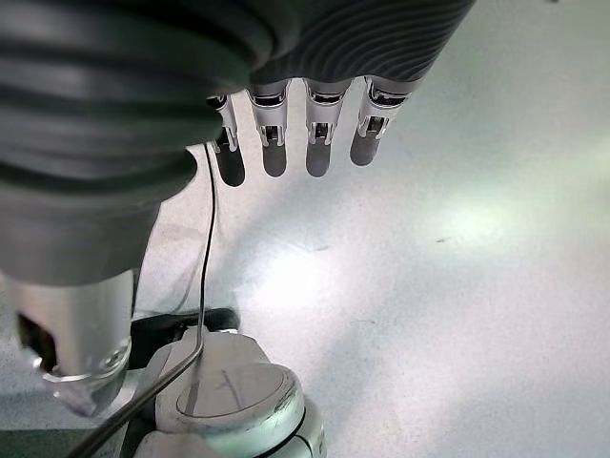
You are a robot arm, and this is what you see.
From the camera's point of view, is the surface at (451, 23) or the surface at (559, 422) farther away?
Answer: The surface at (559, 422) is further away.
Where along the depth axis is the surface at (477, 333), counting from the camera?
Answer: About 67.4 centimeters.
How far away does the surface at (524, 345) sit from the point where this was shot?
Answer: Close to 70.2 centimeters.
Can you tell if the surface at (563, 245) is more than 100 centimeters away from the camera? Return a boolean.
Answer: False
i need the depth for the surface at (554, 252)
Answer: 73.2 centimeters from the camera.
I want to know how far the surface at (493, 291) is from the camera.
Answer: Roughly 68.8 centimeters.
